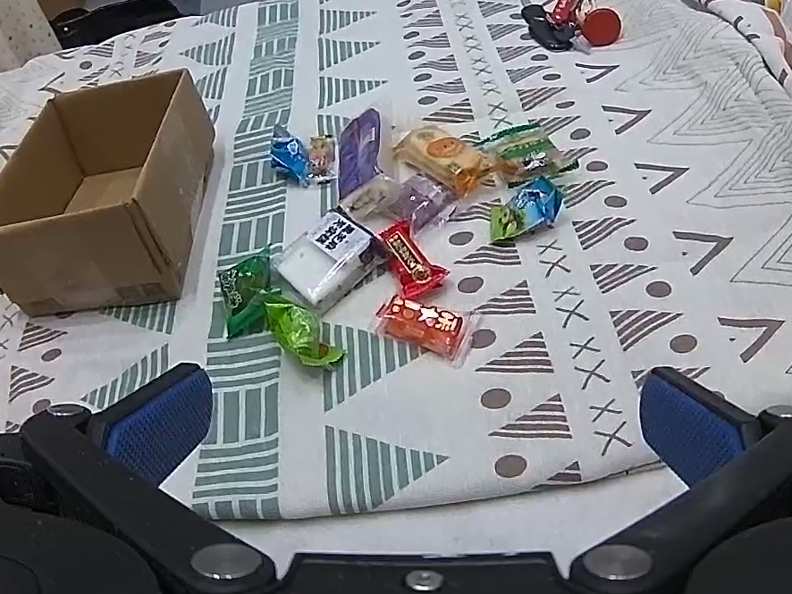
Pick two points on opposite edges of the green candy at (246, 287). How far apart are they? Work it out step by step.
True span ~ 5.2 cm
Edge pixels: (242, 260), (253, 331)
Apparent span = sqrt((253 - 242)**2 + (331 - 260)**2) = 72 px
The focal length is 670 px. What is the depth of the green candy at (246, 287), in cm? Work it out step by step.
Distance = focal length * true span / apparent span = 670 * 5.2 / 72 = 48.4 cm
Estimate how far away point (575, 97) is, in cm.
62.5
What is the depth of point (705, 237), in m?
0.47
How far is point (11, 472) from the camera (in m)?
0.07
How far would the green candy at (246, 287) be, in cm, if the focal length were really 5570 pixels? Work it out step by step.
Distance = focal length * true span / apparent span = 5570 * 5.2 / 72 = 402.3 cm
